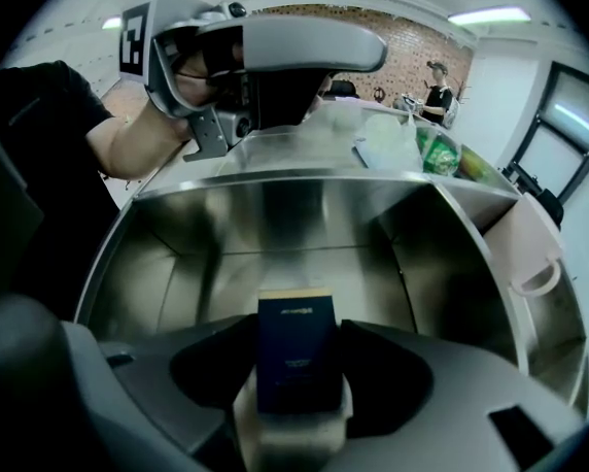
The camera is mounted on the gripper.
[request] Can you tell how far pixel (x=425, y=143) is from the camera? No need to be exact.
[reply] Close to 8in.
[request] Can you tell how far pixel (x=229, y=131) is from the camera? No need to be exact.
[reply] Close to 4in.
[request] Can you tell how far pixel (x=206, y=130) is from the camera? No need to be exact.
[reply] Close to 4in.
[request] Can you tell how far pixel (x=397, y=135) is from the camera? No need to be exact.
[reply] Close to 8in.
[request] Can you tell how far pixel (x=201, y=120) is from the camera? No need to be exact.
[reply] Close to 4in.
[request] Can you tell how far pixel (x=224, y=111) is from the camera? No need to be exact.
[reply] Close to 4in.
